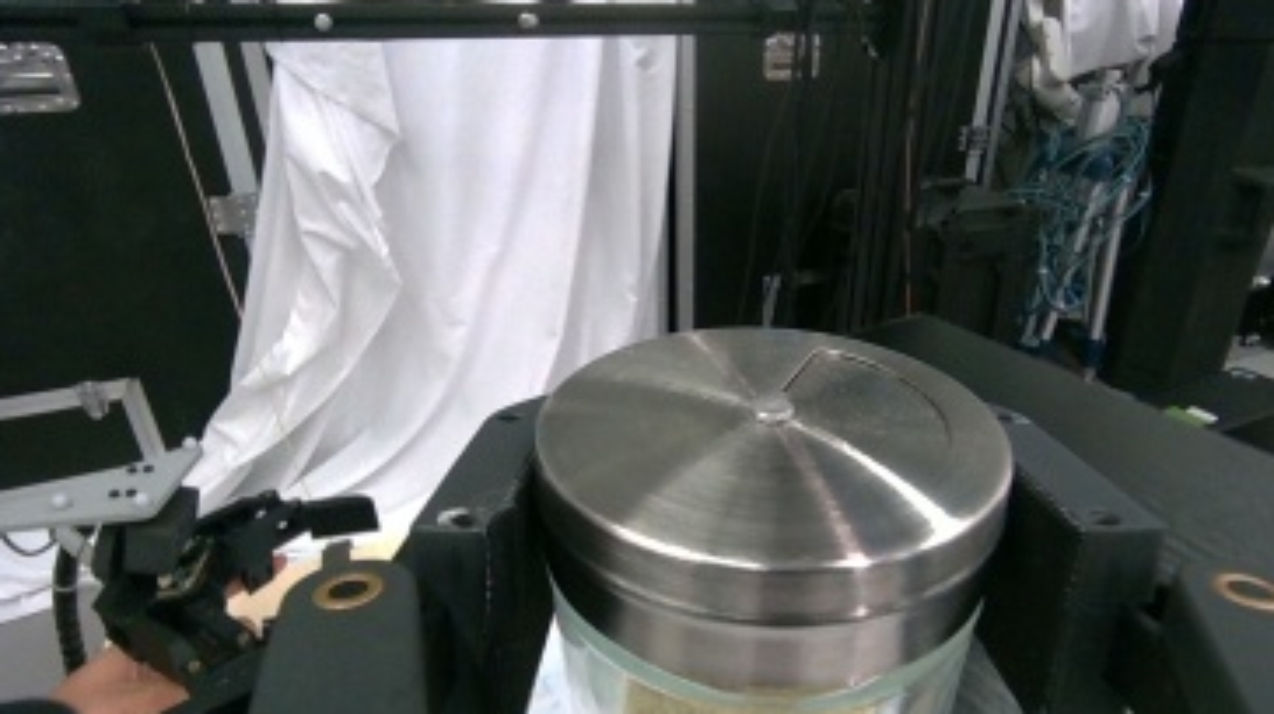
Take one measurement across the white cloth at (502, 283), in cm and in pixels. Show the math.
Actual span ≈ 90.4 cm
Edges: (249, 271), (662, 291)
Span in pixels = √((662 - 249)² + (291 - 271)²) = 413 px
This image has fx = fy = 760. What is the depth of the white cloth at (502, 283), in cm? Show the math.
Distance from the camera = focal length × actual span / span in pixels = 760 × 90.4 / 413 = 166.4 cm
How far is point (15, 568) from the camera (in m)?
1.51
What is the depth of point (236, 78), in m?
1.43
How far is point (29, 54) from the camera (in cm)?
131.2
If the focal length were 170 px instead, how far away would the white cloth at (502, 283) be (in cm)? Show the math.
Distance from the camera = focal length × actual span / span in pixels = 170 × 90.4 / 413 = 37.2 cm
